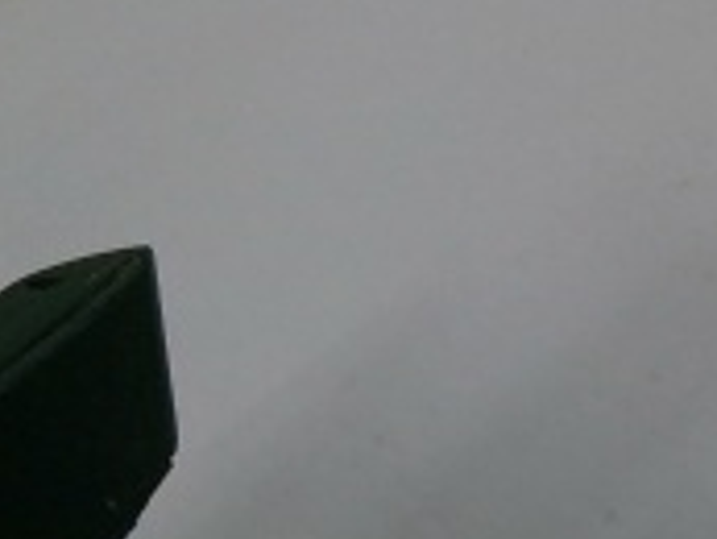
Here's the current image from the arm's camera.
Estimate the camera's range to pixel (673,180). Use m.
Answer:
0.176 metres
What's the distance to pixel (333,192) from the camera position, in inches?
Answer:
7.9 inches
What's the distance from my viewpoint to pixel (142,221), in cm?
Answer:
21.0 centimetres
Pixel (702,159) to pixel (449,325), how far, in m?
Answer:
0.063 metres
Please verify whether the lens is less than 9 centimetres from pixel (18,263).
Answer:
no
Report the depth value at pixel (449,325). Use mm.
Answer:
173 millimetres
